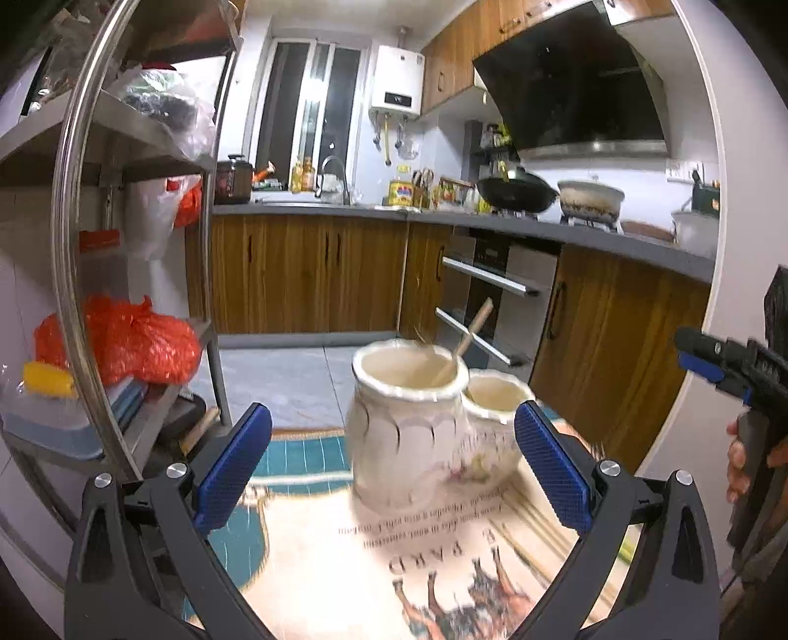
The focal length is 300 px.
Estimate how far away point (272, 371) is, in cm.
140.6
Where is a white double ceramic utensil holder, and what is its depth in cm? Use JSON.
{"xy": [403, 434], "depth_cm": 19.0}
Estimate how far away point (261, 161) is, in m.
1.813
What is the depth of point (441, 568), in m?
0.175
